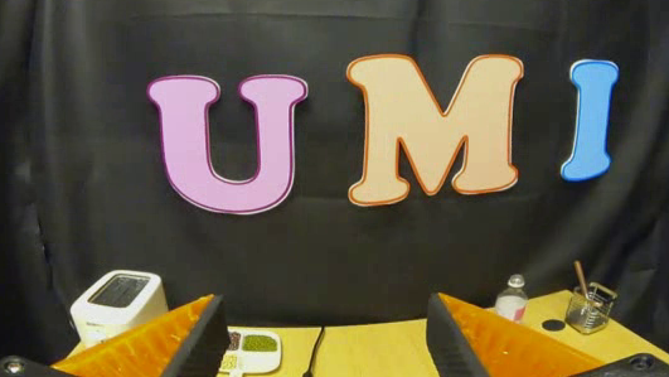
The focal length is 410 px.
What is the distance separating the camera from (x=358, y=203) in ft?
2.332

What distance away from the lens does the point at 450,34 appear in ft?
2.141

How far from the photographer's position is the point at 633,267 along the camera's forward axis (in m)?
0.796

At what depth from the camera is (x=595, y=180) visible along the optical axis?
75.7 centimetres

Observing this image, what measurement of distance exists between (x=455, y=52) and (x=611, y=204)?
21.42 inches

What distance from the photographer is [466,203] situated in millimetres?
734

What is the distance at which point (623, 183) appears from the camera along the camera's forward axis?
2.478 ft

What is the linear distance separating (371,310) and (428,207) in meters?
0.264

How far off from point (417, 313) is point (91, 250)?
2.224 feet

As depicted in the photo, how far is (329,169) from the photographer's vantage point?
0.696 m

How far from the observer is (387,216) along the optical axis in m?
0.726

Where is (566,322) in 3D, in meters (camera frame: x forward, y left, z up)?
(0.722, -0.489, -0.349)

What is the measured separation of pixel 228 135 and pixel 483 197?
0.486m

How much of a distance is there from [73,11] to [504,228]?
1.001 metres

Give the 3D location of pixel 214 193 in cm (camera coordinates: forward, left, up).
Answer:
(69.4, 21.1, -1.5)

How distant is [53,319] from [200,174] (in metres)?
0.566

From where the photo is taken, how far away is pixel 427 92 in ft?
2.192

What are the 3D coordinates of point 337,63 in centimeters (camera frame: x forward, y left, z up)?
(65.2, -0.5, 23.9)
